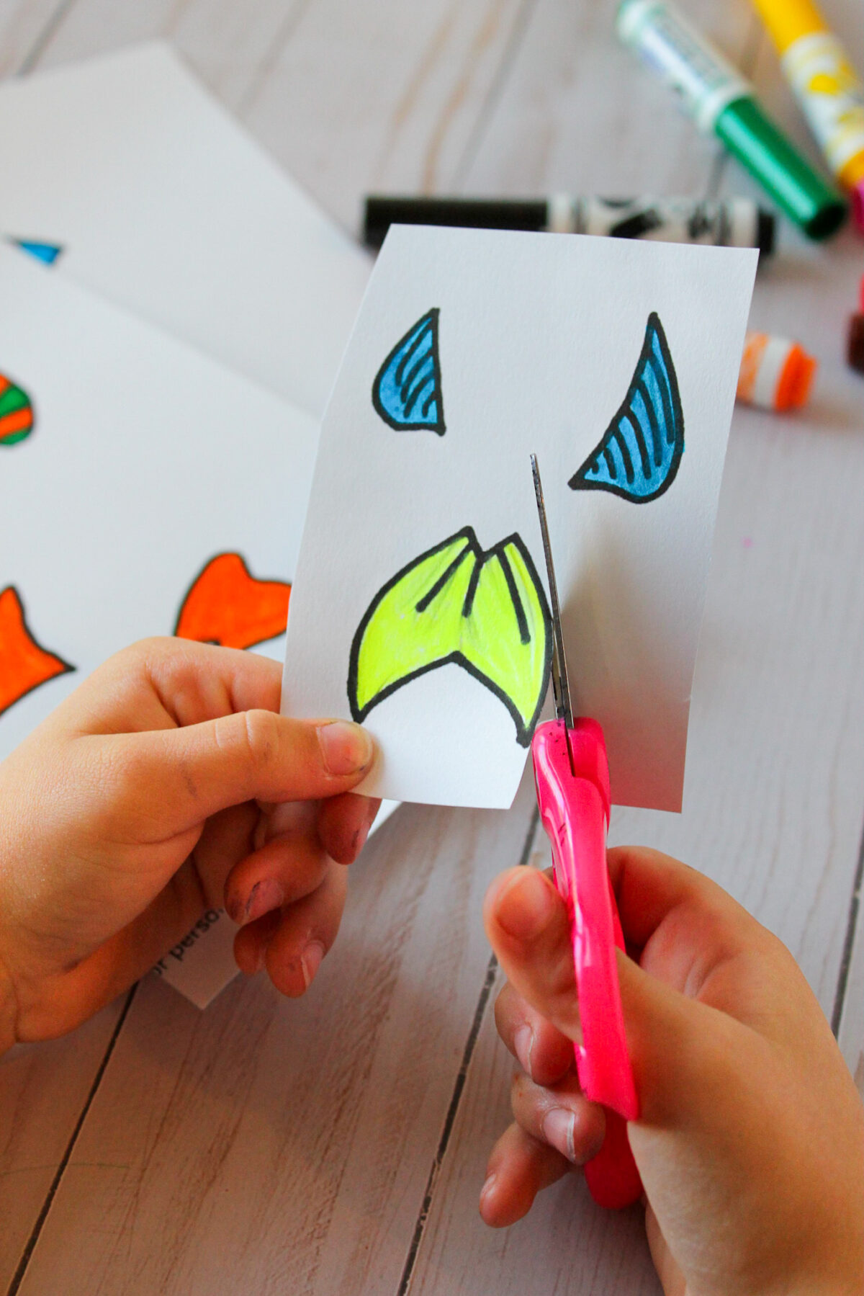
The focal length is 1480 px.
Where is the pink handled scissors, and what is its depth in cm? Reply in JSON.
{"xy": [588, 906], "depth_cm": 24.0}
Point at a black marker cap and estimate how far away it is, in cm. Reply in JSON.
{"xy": [450, 214], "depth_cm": 41.5}
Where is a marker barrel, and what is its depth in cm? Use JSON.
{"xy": [585, 218], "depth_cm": 41.4}
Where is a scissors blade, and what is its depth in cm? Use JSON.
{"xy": [557, 632], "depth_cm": 27.9}
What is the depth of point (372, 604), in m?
0.30
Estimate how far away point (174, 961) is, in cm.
32.7
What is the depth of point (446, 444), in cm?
29.7
